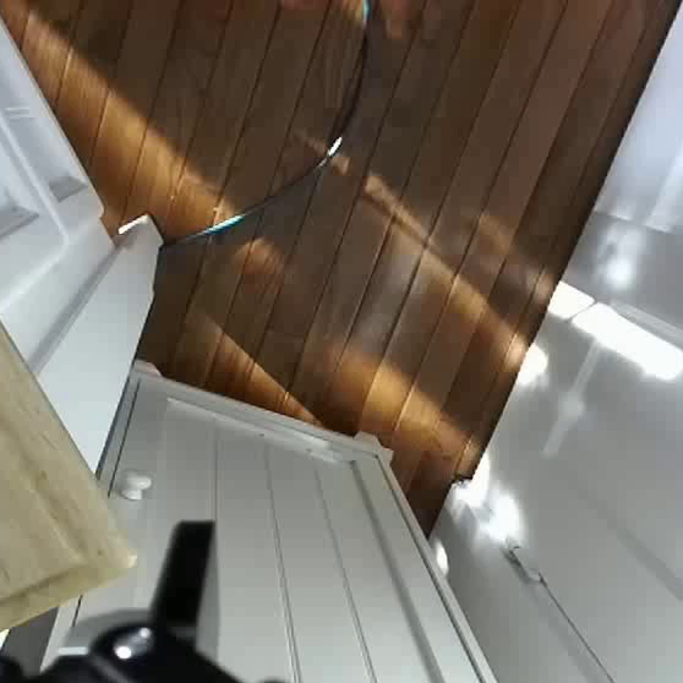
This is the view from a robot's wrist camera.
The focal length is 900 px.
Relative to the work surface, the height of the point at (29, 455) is zero inches.
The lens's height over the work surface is thirteen inches.
